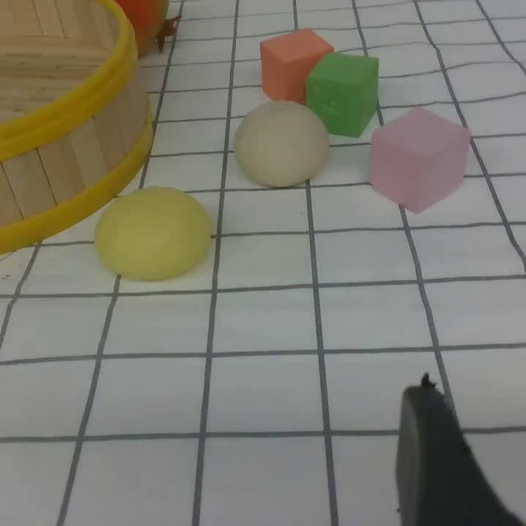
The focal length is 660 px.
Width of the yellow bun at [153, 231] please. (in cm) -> About 5.8 centimeters
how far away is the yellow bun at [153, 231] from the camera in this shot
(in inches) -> About 12.4 inches
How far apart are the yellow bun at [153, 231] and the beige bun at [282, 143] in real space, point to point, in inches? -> About 3.7 inches
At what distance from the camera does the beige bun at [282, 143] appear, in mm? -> About 362 millimeters
